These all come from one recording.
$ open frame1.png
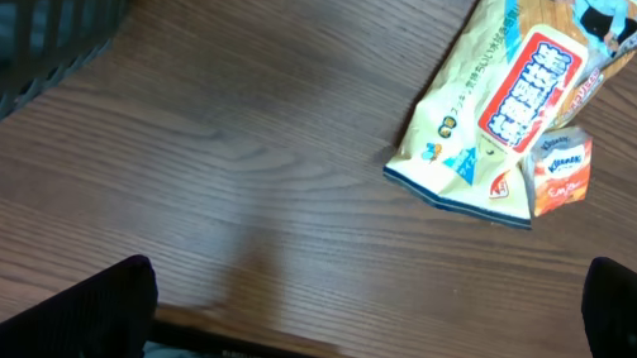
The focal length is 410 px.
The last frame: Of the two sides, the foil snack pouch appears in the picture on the right.
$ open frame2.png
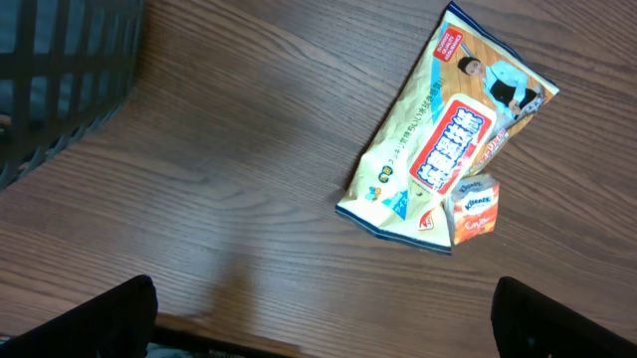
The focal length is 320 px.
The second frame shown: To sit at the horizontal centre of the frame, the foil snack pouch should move left.
